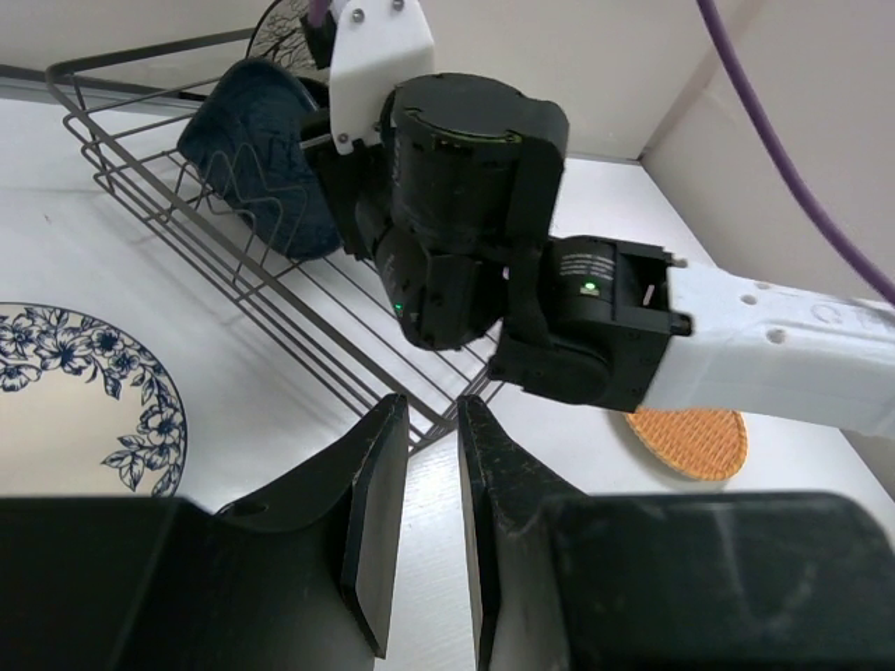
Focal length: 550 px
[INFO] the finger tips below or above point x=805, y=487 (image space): above
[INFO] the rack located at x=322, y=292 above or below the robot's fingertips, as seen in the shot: above
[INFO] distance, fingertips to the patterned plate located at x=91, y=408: 33 cm
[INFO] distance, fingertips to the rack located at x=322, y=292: 39 cm
